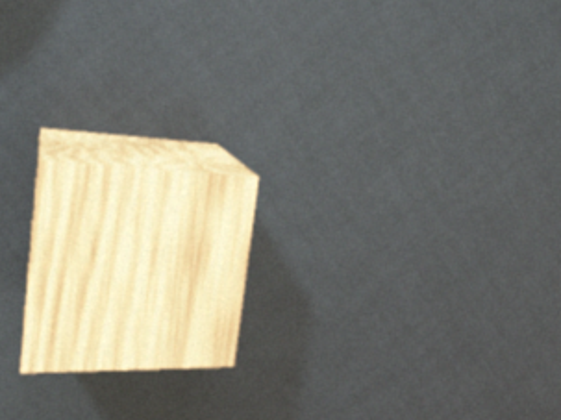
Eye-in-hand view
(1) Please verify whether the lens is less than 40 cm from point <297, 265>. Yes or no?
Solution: yes
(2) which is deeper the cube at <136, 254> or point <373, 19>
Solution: point <373, 19>
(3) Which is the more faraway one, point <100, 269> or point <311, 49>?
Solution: point <311, 49>
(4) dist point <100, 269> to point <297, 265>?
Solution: 7.7 cm
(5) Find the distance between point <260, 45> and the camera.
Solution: 20.9 cm
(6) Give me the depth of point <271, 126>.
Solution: 21.6 cm
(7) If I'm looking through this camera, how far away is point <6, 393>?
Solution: 21.3 cm
